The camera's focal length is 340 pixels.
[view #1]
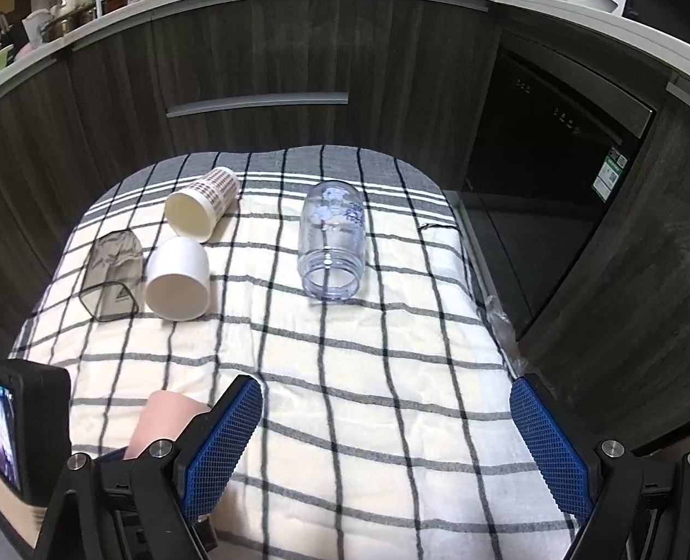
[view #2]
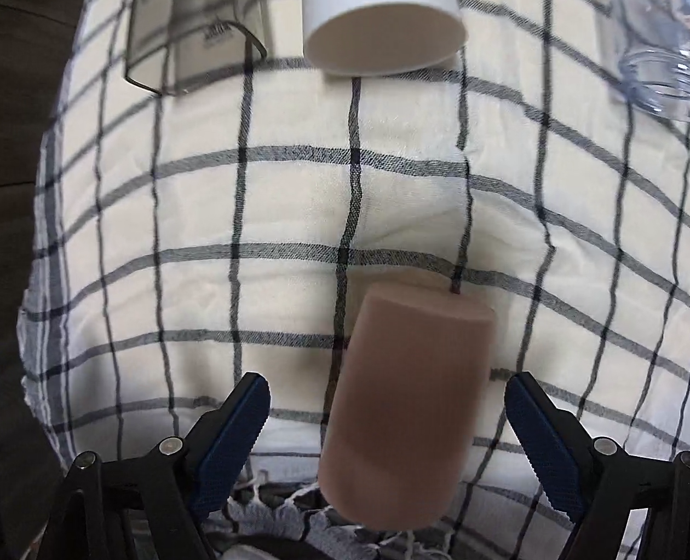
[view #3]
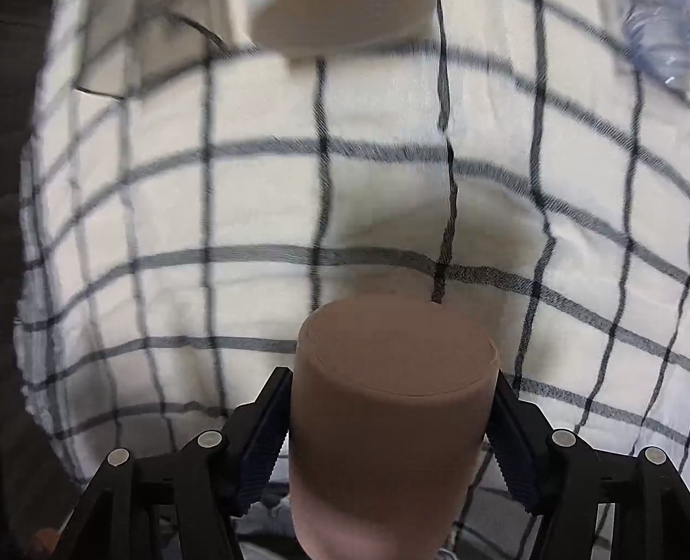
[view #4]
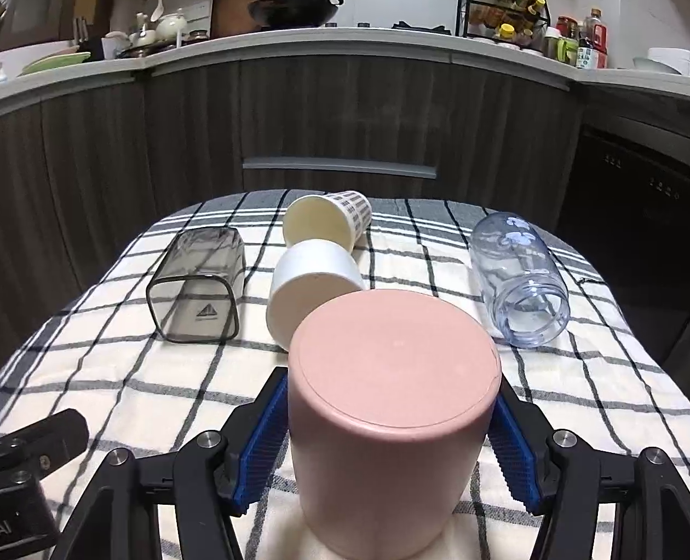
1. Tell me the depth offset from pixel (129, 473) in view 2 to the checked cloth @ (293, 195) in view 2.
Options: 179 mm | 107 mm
107 mm
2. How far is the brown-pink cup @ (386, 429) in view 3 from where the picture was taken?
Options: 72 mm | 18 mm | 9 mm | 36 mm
72 mm
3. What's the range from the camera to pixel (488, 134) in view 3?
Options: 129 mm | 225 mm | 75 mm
129 mm
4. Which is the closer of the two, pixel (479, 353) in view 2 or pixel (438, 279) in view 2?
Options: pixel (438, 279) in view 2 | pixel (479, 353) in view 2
pixel (479, 353) in view 2
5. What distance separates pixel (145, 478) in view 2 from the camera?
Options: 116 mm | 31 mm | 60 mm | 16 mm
60 mm
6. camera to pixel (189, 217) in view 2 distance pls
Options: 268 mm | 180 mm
180 mm
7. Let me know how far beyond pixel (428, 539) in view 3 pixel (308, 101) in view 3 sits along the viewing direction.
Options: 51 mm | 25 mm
51 mm
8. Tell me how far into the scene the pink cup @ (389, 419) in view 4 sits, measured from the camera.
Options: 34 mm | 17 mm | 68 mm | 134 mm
68 mm
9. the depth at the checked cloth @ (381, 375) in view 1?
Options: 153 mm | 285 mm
285 mm
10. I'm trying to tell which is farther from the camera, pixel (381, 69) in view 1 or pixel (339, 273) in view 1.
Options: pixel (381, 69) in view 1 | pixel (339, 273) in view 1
pixel (381, 69) in view 1
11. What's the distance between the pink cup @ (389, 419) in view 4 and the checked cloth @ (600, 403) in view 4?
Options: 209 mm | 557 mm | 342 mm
209 mm
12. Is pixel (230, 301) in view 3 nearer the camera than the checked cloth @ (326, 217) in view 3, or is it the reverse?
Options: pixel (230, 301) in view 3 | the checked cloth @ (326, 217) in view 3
the checked cloth @ (326, 217) in view 3
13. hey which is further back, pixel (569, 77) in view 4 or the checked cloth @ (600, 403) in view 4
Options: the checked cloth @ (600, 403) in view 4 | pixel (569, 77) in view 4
pixel (569, 77) in view 4
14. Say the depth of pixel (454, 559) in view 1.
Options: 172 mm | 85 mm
172 mm
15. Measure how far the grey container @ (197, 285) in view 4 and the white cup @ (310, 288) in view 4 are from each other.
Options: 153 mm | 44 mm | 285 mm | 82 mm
82 mm
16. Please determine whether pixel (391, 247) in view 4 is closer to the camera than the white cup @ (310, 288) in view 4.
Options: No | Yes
No
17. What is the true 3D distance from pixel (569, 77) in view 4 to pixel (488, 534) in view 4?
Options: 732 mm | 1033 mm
1033 mm
